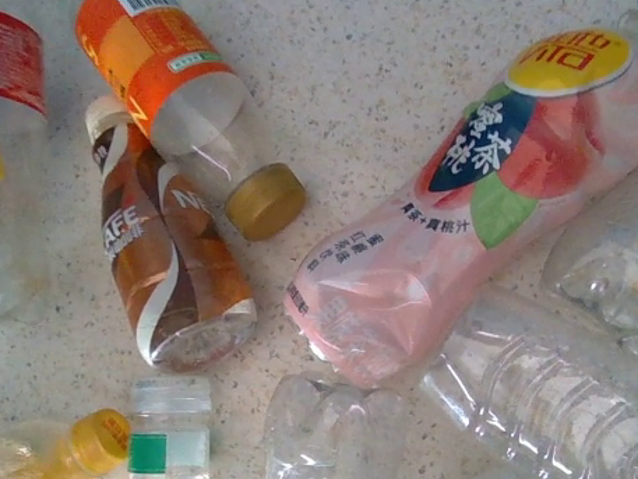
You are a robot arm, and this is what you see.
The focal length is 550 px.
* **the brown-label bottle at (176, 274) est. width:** 5.4 centimeters.
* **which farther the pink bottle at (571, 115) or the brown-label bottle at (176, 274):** The brown-label bottle.
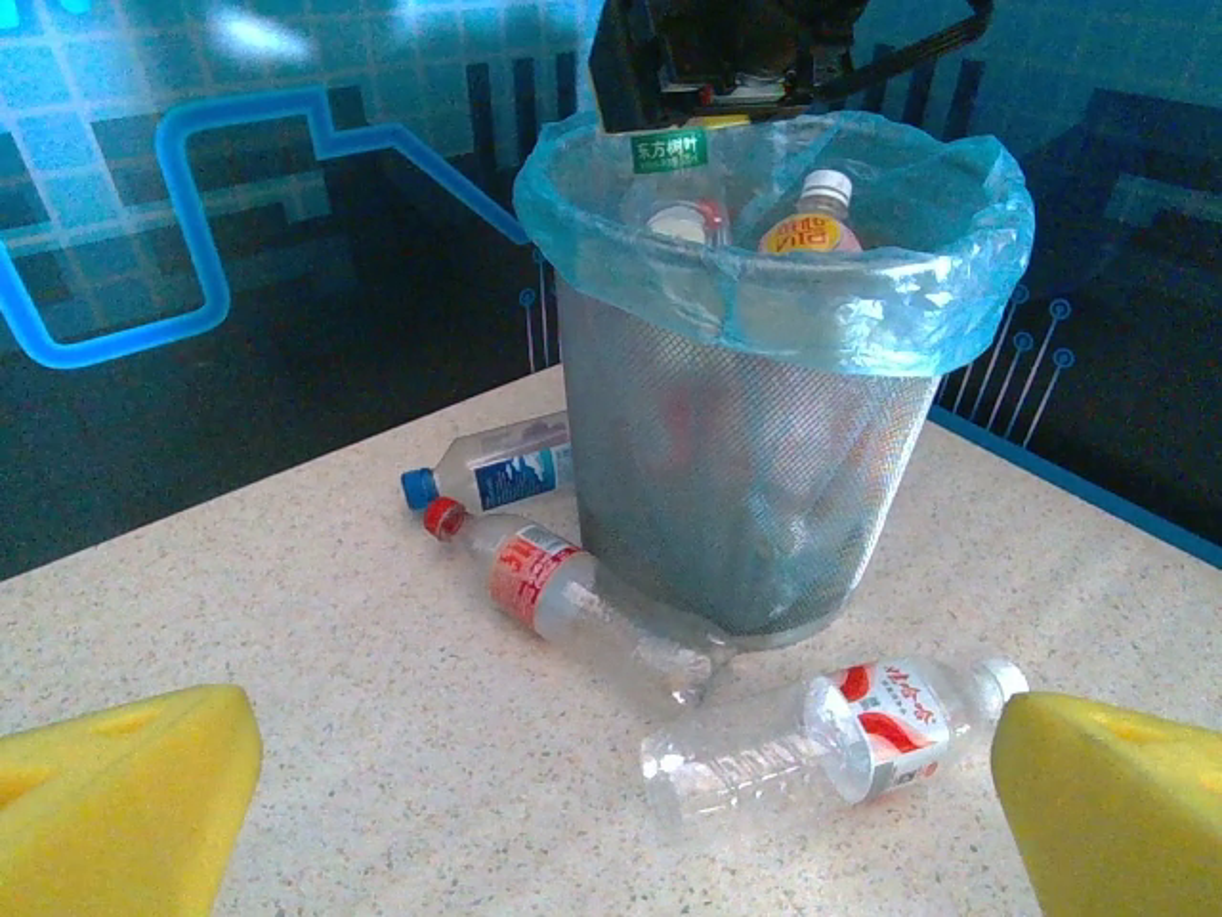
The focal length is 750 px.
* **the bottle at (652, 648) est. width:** 5.7 centimeters.
